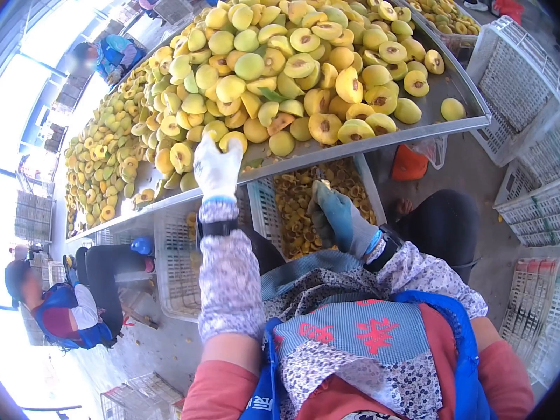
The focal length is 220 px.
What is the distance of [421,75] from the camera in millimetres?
319

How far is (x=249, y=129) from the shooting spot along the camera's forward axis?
46.6cm

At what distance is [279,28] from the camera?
1.119 ft

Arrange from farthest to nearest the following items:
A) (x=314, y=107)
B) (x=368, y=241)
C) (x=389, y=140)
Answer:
(x=314, y=107) → (x=389, y=140) → (x=368, y=241)

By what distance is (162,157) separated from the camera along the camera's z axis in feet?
1.641

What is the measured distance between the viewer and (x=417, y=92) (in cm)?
34.4

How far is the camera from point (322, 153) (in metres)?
0.379

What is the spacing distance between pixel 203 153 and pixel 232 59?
23.1cm

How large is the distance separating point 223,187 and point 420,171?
57.6 centimetres

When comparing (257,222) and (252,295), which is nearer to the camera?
(252,295)

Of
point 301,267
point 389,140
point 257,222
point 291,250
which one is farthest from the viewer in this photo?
point 291,250

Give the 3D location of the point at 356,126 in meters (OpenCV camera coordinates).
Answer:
(0.140, -0.150, 0.352)

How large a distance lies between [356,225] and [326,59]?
14.22 inches

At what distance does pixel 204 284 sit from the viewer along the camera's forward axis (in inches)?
12.10

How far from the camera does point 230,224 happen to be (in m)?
0.353

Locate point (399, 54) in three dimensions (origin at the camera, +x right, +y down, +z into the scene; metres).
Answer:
(0.264, -0.336, 0.322)

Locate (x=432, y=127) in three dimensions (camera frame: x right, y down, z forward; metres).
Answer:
(0.280, -0.147, 0.300)

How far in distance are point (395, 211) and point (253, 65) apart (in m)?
0.624

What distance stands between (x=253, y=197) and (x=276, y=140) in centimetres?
21.1

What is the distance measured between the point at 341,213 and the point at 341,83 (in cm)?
24.5

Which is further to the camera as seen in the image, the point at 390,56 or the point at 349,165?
the point at 349,165

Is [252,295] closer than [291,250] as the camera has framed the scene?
Yes

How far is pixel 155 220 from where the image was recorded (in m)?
0.764
